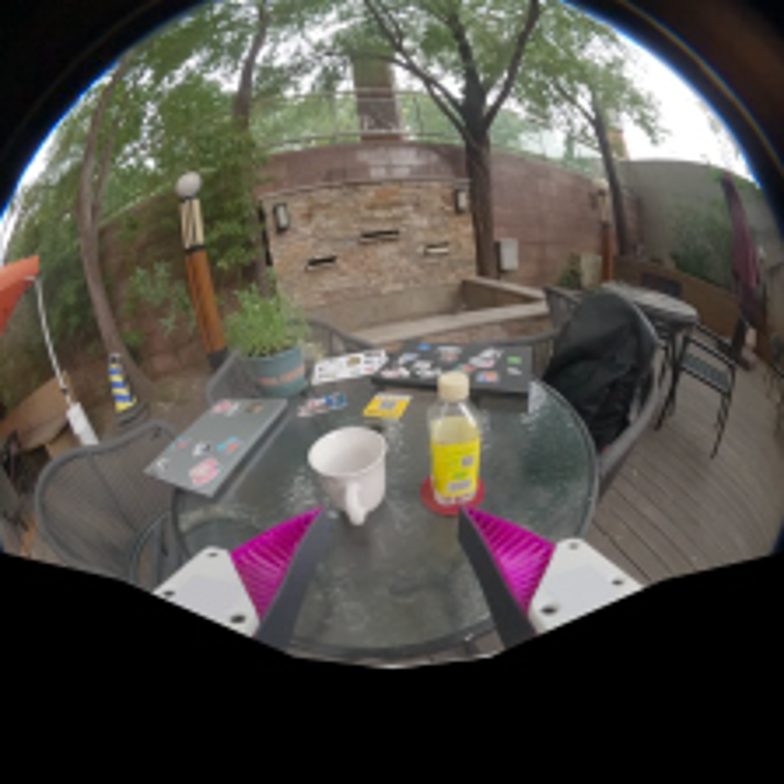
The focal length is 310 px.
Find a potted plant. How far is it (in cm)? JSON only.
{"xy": [267, 330], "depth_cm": 70.7}
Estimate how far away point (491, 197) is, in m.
3.418
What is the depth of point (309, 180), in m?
2.900
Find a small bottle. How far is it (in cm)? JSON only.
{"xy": [453, 421], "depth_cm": 33.7}
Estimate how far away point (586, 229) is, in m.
4.199
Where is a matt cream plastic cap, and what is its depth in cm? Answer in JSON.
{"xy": [453, 386], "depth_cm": 32.8}
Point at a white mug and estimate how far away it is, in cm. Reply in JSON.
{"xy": [348, 463], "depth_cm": 42.3}
